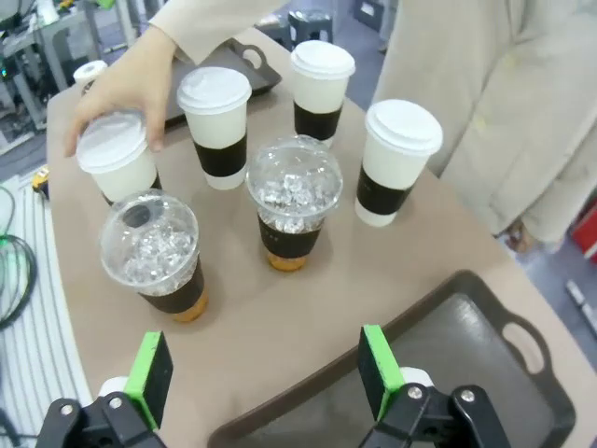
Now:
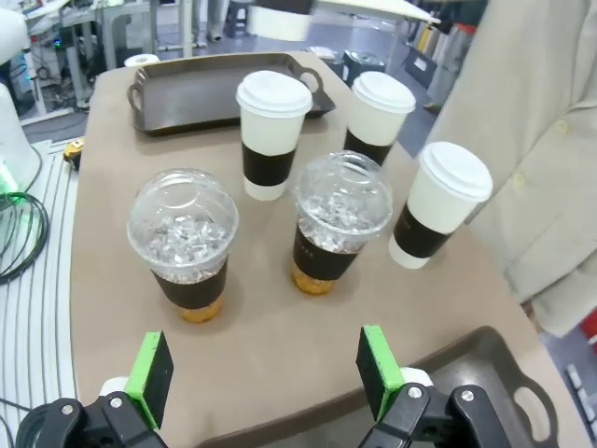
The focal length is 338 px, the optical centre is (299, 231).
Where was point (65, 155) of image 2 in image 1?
[34, 187]
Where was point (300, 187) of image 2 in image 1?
[250, 180]
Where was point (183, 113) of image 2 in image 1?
hidden
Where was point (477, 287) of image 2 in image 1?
[449, 232]
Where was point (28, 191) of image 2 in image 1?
[8, 232]
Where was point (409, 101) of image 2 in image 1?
[349, 63]
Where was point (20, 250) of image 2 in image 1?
[15, 290]
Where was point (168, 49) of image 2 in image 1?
[113, 50]
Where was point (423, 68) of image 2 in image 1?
[371, 12]
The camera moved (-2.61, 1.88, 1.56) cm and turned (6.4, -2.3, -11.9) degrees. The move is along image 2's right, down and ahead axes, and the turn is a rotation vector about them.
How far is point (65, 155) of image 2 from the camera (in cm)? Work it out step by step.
Match in image 1: (34, 187)
Lens distortion: too large to triangulate
Depth ≈ 64.6 cm
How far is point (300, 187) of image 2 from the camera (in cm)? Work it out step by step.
Match in image 1: (250, 180)
Lens distortion: small
Corrected for the turn = (250, 180) rotated by (-6.4, 2.3, 11.9) degrees = (272, 211)
Shift in x = 272 − 300 = -28 px
Pixels from centre = 272 − 299 = -27 px
Depth = (focal length × move right − pixels from centre × move ahead) / shift = (338 × (-2.61) − (-27) × 1.56) / (-28) = (-882.18 − (-42.12)) / (-28) = -840.06 / (-28) = 30.0 cm
